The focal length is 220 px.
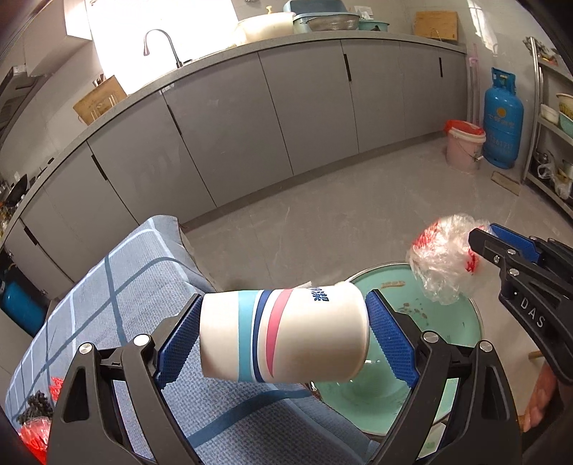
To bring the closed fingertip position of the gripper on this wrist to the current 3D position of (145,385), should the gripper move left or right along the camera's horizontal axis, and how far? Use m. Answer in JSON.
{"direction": "left", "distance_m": 0.042}

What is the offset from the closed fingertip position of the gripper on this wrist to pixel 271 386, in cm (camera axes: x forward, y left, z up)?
(0.7, 0.9, -7.9)

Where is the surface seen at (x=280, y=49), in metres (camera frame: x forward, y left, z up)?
(0.687, 0.014, 0.783)

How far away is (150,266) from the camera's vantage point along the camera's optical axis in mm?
241

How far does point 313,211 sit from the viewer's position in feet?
3.31

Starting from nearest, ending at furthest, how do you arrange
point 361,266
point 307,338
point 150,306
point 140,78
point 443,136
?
point 307,338 → point 150,306 → point 361,266 → point 140,78 → point 443,136

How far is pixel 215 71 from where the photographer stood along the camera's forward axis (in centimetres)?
67.8

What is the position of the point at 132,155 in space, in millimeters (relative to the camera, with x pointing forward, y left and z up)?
(768, 671, 352)

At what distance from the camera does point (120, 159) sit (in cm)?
75.4

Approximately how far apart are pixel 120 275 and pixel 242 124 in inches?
32.56

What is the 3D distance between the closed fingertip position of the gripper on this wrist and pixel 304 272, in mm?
677

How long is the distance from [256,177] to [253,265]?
44.6 cm

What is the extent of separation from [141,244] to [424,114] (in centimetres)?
159.7

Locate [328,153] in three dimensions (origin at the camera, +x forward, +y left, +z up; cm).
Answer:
(108.9, -23.6, 42.7)

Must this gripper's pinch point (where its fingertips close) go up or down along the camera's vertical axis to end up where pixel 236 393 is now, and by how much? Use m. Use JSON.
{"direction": "down", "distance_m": 0.075}

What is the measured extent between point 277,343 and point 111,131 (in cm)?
105.7

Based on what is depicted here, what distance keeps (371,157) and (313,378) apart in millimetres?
1328

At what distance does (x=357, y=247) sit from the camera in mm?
808

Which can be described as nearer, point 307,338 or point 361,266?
point 307,338

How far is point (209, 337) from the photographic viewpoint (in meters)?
0.10

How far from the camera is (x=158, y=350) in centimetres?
6.4

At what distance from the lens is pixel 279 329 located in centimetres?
9.7

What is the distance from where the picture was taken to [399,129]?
110.8 centimetres

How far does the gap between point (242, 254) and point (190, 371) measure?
31.53 inches

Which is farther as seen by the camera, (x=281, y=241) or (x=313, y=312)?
(x=281, y=241)

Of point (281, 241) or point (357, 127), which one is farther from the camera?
point (357, 127)

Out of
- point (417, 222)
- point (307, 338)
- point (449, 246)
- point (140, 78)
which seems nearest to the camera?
point (307, 338)
